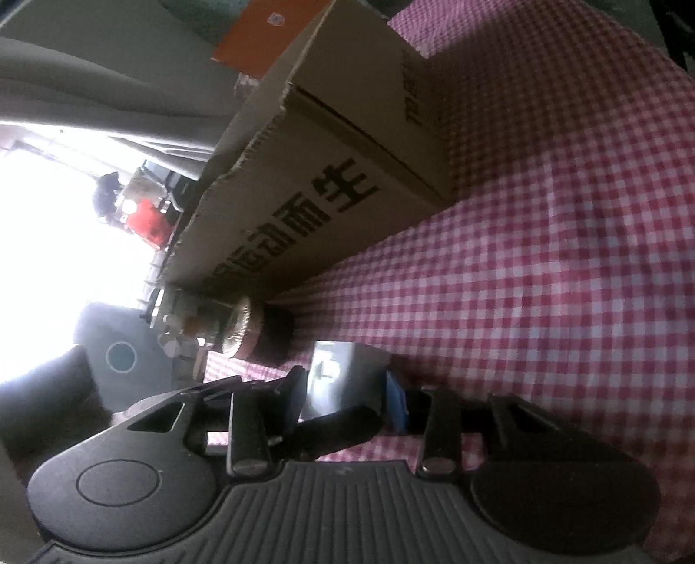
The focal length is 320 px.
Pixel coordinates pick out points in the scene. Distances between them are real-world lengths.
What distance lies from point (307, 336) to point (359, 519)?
19.8cm

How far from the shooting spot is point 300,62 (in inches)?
4.63

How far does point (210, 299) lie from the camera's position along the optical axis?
1.058 feet

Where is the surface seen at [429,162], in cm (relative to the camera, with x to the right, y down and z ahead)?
(4.7, -7.4, 16.5)

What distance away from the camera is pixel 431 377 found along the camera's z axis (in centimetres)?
14.5

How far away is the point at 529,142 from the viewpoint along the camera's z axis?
136 mm

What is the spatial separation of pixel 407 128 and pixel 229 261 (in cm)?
16.7

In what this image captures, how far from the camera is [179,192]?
4.892 ft

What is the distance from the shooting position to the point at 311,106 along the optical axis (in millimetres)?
117

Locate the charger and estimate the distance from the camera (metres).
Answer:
(343, 369), 0.130 metres

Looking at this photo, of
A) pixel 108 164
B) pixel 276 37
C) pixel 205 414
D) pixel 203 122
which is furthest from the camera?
pixel 108 164

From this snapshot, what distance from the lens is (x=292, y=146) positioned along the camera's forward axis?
136 mm

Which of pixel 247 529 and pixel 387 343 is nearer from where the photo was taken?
pixel 247 529

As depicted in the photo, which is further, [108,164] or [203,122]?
[108,164]

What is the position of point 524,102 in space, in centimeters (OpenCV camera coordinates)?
(10.5, -11.4, 14.4)

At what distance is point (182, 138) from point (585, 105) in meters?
1.288

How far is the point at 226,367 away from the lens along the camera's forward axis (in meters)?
0.358

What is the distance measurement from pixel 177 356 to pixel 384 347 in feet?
7.082
